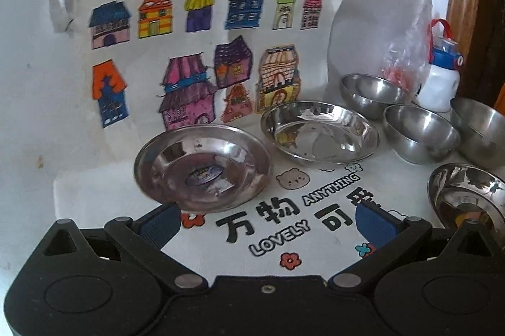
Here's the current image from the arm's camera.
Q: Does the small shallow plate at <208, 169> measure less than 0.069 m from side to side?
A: no
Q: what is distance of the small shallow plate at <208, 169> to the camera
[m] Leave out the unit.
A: 0.326
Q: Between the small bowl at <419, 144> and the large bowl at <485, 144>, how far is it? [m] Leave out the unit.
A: 0.127
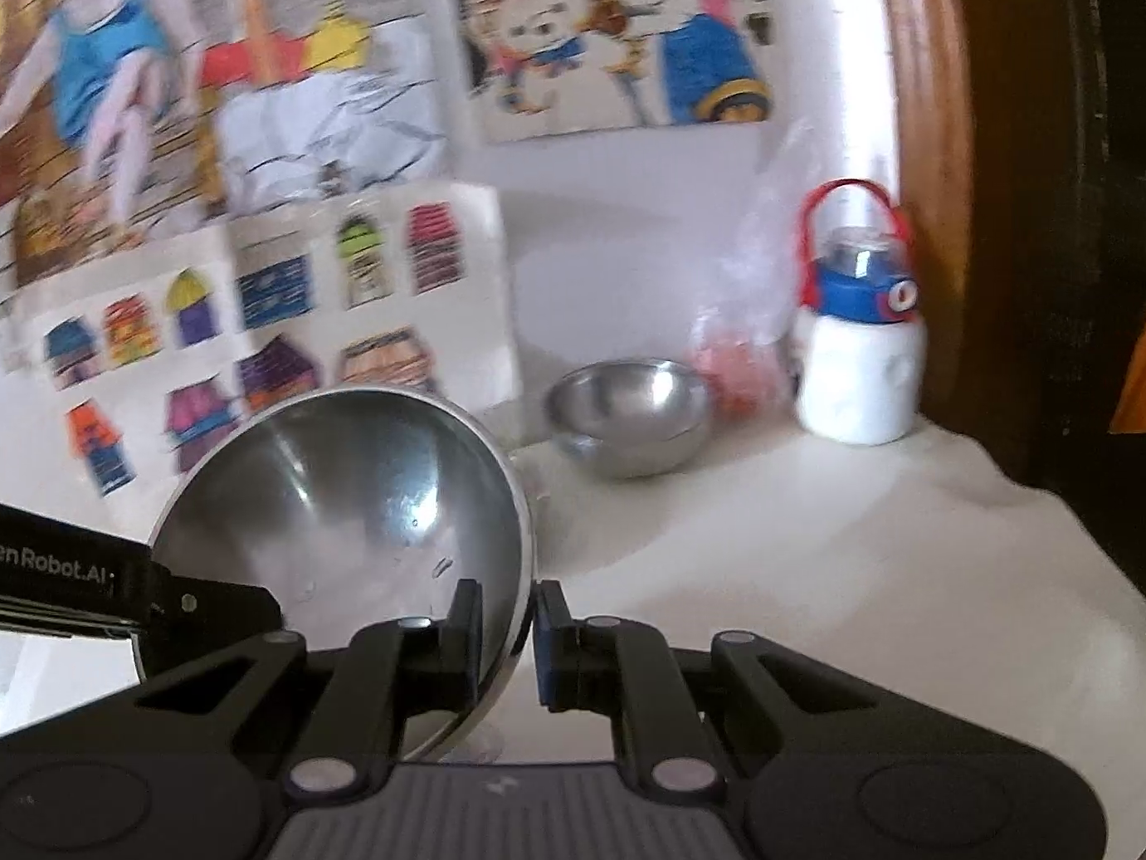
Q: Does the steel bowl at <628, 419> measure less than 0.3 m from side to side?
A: yes
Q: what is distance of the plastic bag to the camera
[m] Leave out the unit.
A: 0.419
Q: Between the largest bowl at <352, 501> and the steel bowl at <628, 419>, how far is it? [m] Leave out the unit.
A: 0.307
